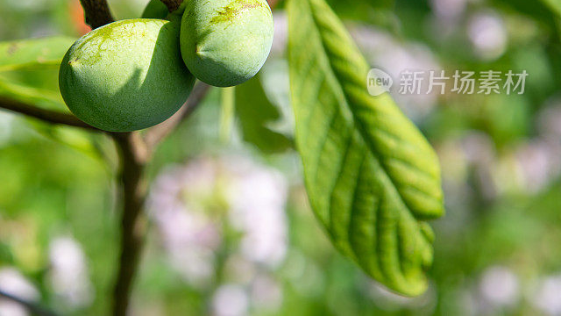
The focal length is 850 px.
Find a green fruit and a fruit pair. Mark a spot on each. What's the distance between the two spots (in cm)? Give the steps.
Green fruit: pixel (126, 75), depth ≈ 36.0 cm
Fruit pair: pixel (166, 55), depth ≈ 37.1 cm
Difference in the image plane ≈ 1.9 cm
Depth difference = 37.1 − 36.0 = 1.1 cm
Straight-line distance = √(difference in the image plane² + depth difference²) = √(1.9² + 1.1²) = 2.2 cm
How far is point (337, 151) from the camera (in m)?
0.48
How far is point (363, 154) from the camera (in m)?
0.48
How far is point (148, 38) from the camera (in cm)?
36.5
